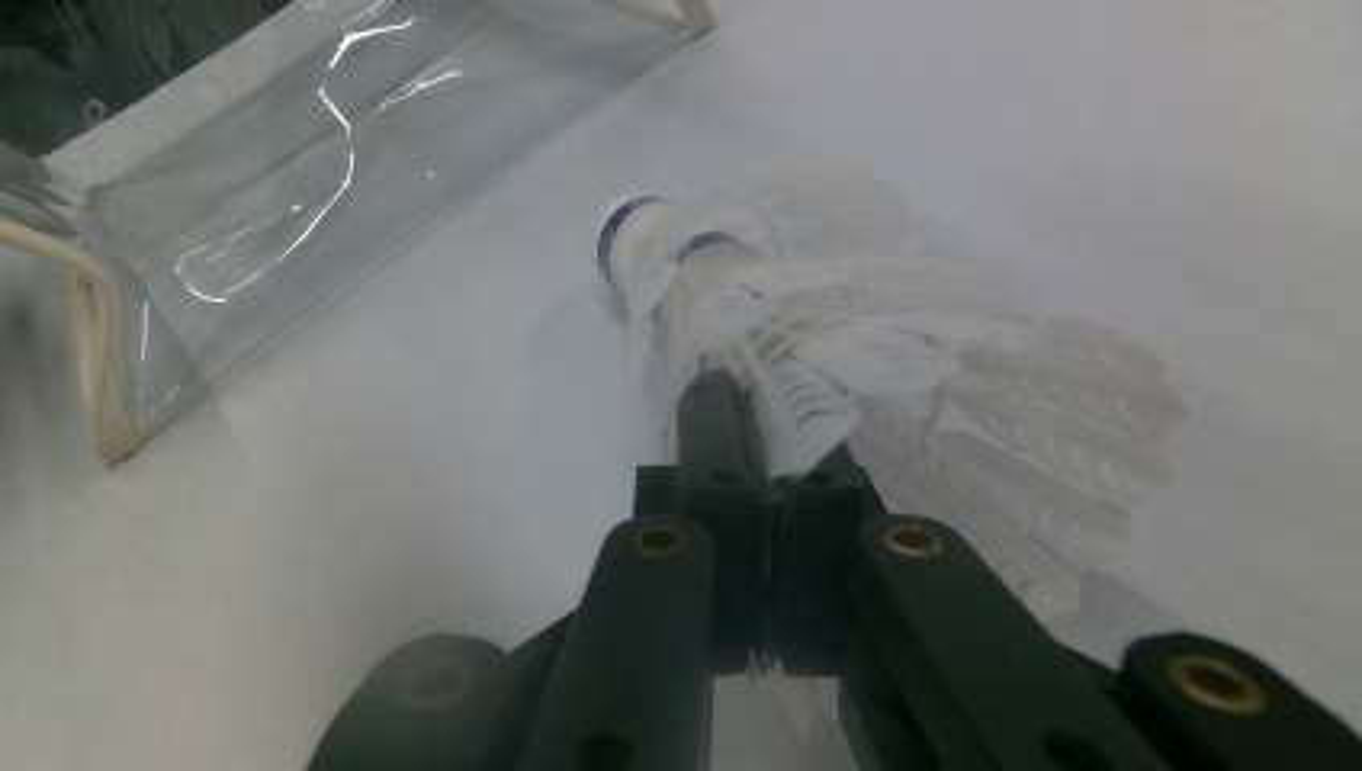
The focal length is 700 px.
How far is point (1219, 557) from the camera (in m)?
0.112
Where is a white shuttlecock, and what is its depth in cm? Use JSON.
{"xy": [1000, 409], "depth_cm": 11.1}
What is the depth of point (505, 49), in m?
0.287
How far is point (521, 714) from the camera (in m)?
0.055
